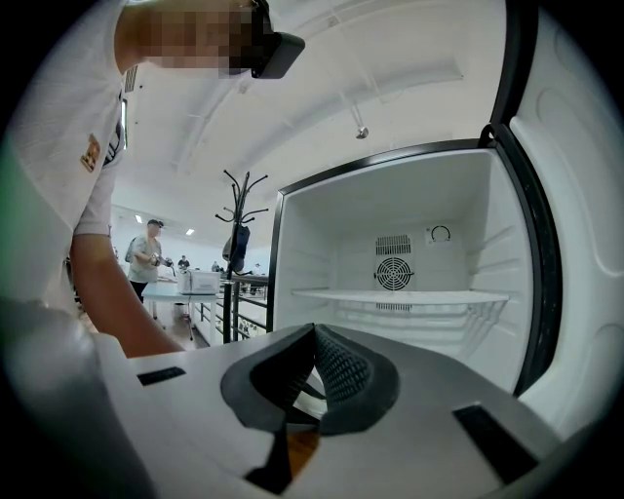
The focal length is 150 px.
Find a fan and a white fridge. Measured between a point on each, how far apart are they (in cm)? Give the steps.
Fan: at (393, 273), depth ≈ 37.1 cm
White fridge: at (341, 252), depth ≈ 47.2 cm
Offset across the image ≈ 13.8 cm
Depth offset = 47.2 − 37.1 = 10.1 cm
Distance = √(offset across the image² + depth offset²) = √(13.8² + 10.1²) = 17.1 cm
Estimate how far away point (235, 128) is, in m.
2.416
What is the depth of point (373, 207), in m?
0.319
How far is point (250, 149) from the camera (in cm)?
304.3
